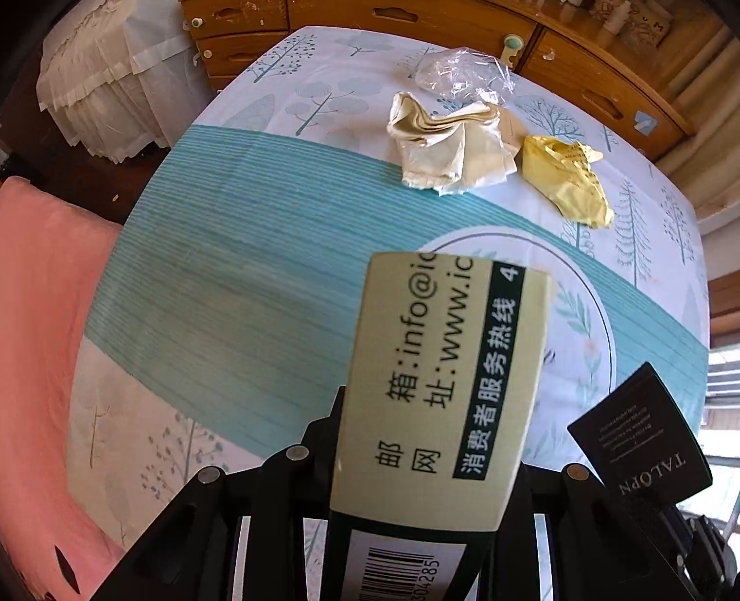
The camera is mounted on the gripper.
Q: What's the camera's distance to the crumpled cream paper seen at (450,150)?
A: Around 199 mm.
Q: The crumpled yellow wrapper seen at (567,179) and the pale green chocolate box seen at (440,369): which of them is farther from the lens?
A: The crumpled yellow wrapper.
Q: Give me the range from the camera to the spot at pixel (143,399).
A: Around 174 mm.
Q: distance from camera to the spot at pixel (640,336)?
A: Around 202 mm.
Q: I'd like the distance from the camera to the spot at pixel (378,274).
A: Around 61 mm.
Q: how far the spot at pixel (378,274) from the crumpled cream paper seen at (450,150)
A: Around 185 mm.
